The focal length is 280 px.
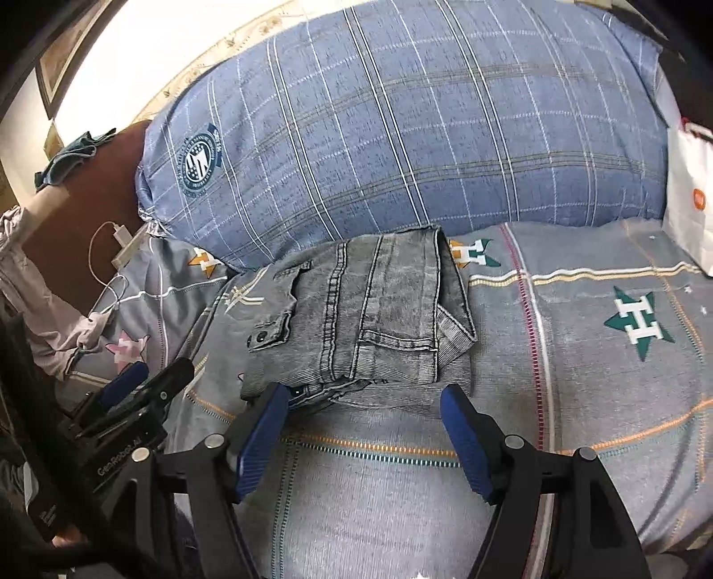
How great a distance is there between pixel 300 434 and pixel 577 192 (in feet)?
1.73

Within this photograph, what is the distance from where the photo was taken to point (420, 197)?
15.82 inches

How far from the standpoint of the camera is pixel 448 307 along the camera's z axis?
0.789 ft

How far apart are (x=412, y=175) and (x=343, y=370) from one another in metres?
0.32

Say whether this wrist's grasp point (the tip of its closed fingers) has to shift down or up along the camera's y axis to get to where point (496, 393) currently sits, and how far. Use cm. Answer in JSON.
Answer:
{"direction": "down", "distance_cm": 3.7}

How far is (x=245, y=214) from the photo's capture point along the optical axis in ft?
1.57

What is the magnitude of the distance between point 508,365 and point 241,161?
53.3 centimetres

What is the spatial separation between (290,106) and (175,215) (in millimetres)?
374

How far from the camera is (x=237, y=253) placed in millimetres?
542

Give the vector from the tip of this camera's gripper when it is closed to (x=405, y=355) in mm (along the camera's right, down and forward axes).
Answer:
(37, 0, 97)

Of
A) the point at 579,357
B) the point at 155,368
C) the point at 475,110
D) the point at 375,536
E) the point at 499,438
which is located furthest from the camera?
the point at 155,368

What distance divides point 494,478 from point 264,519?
261 millimetres

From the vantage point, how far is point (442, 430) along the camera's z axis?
21.8 centimetres

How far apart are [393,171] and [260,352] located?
32.6cm

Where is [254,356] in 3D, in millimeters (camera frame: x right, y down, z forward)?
(-108, 45, 261)

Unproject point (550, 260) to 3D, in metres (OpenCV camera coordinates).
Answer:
(0.248, -0.068, 0.291)

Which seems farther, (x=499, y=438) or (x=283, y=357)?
(x=283, y=357)

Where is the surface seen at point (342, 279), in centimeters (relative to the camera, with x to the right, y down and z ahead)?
(-1.8, -3.3, 27.5)

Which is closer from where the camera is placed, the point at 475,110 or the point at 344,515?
the point at 344,515

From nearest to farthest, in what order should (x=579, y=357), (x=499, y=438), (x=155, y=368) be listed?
(x=499, y=438) < (x=579, y=357) < (x=155, y=368)

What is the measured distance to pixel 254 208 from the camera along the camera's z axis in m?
0.47

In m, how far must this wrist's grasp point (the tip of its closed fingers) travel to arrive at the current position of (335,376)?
0.09

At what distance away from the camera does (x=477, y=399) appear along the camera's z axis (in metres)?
0.22

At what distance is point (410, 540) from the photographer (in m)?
0.17

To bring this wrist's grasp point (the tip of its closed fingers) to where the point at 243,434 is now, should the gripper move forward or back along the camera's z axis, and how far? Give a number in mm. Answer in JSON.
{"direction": "back", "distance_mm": 49}

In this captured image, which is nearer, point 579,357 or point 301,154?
point 579,357

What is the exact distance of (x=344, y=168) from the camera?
399mm
